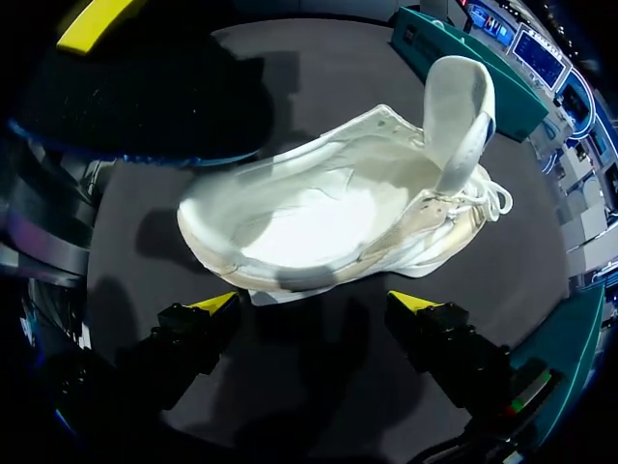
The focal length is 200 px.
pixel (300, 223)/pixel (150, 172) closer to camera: pixel (300, 223)
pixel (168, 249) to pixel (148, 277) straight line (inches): 2
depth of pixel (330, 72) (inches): 12
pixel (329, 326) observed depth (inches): 6
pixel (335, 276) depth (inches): 4
